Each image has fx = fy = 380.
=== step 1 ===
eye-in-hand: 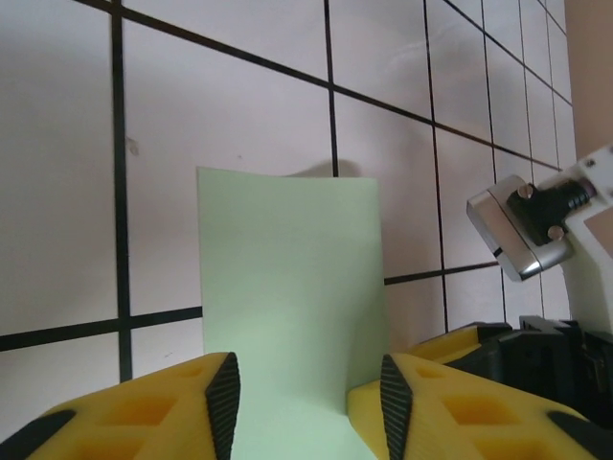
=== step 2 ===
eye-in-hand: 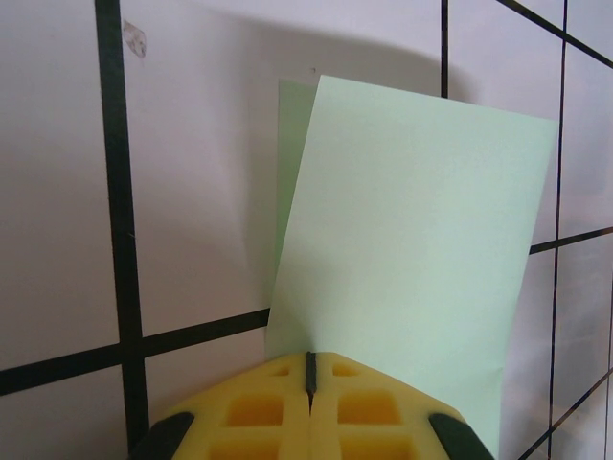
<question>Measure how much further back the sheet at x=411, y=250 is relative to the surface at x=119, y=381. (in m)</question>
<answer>0.03 m.</answer>
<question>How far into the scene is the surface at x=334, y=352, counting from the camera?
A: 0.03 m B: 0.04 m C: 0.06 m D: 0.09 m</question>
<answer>D: 0.09 m</answer>
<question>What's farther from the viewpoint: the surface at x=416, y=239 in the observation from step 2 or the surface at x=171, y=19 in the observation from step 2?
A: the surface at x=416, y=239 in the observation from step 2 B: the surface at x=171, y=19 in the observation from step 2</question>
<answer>A: the surface at x=416, y=239 in the observation from step 2</answer>
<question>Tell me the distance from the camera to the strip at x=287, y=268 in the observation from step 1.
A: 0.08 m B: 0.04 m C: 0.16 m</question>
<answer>C: 0.16 m</answer>
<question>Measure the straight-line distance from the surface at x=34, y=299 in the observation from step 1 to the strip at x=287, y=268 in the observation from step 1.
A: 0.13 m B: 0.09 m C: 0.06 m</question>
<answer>B: 0.09 m</answer>
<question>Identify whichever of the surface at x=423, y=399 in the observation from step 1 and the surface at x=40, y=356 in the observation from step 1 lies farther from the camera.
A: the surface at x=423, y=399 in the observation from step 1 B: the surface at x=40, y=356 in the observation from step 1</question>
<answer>B: the surface at x=40, y=356 in the observation from step 1</answer>
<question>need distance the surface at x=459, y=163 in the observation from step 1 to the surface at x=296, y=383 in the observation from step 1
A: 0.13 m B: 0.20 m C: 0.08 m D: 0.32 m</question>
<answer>B: 0.20 m</answer>
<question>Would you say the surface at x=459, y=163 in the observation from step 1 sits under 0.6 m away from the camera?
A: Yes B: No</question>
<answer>A: Yes</answer>
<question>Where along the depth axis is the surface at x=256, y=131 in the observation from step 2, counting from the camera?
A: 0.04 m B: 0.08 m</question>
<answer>B: 0.08 m</answer>
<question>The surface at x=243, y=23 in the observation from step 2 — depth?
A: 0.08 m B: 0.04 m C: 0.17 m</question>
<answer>A: 0.08 m</answer>
